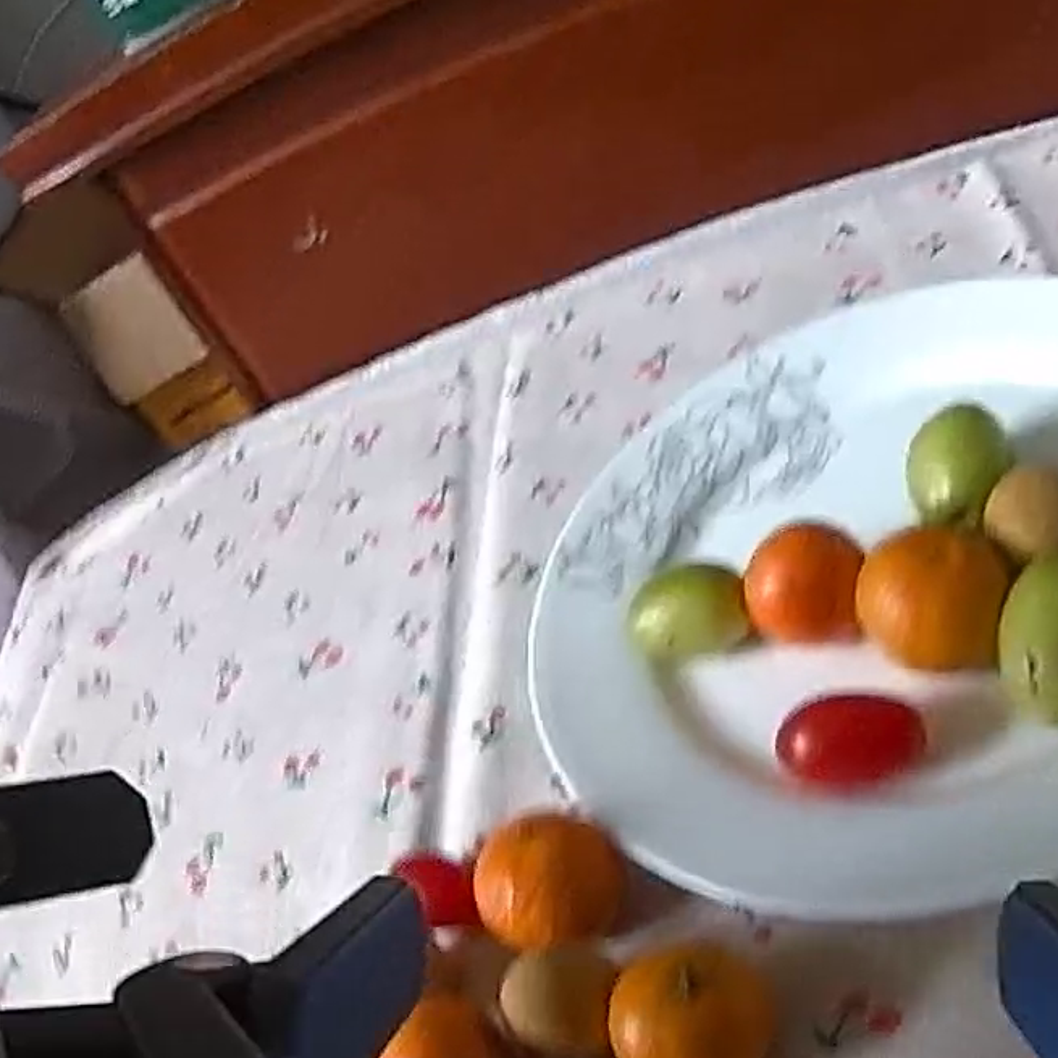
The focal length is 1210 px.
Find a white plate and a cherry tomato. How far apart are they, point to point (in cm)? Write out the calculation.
White plate: pixel (808, 424), depth ~ 34.7 cm
Cherry tomato: pixel (853, 738), depth ~ 24.8 cm
Difference in the image plane ~ 8.2 cm
Depth difference = 34.7 - 24.8 = 9.9 cm
Distance = sqrt(difference in the image plane**2 + depth difference**2) = sqrt(8.2**2 + 9.9**2) = 12.9 cm
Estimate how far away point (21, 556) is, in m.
0.601
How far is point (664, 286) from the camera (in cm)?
43.7
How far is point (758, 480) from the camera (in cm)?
33.9
